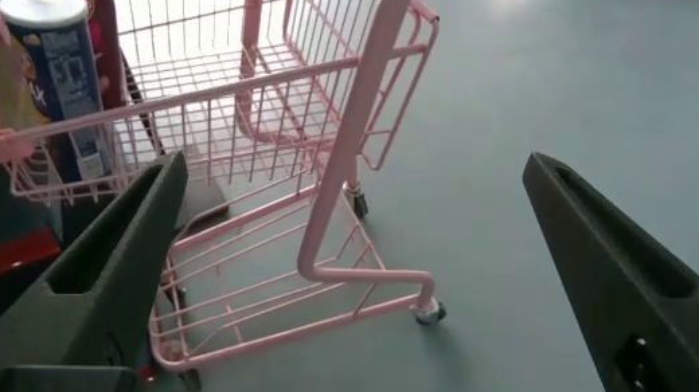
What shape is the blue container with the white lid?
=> It is shaped like a cylinder.
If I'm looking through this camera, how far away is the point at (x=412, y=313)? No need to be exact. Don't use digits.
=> one hundred six centimetres
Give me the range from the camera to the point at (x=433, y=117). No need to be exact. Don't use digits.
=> one hundred forty-nine centimetres
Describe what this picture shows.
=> A pink wire shopping cart with a few grocery items in its basket stands on a smooth grey-green floor, seen between two dark gripper fingers.
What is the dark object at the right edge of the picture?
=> A gripper finger
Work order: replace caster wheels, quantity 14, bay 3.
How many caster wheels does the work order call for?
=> 14 caster wheels
